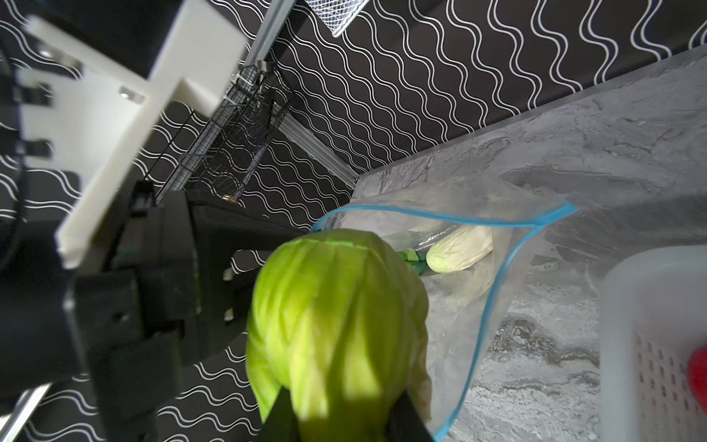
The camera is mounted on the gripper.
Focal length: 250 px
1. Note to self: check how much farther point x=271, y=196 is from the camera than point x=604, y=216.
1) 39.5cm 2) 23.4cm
1
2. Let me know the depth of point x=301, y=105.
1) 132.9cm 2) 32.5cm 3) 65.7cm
3
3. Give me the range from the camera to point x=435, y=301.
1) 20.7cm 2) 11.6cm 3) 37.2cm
3
